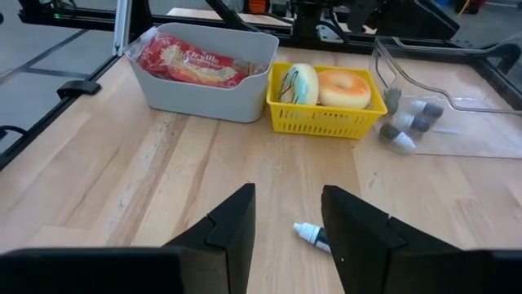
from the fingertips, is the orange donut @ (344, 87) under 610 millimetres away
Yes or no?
Yes.
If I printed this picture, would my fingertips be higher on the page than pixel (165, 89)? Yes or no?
No.
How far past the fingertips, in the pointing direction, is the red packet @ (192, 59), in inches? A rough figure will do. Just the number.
13
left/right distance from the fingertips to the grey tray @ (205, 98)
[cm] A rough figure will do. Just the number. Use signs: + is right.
-9
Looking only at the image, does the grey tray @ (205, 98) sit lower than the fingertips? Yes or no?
No.
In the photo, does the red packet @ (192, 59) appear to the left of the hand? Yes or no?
Yes.
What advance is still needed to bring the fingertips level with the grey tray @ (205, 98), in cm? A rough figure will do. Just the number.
27
